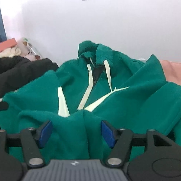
Depth of the spot at (134, 26) from the viewer, in meters?
1.31
From where the camera sits, does the spot at (110, 10) lie nearer than the spot at (100, 172)?
no
Need depth of the spot at (98, 16) from the camera. I need it in meters.
1.36
what is distance between the spot at (46, 35) and the spot at (100, 172)
I need it in meters.
1.89
Work out which of the spot at (46, 35) and the spot at (89, 89) is closer to the camera.
spot at (89, 89)
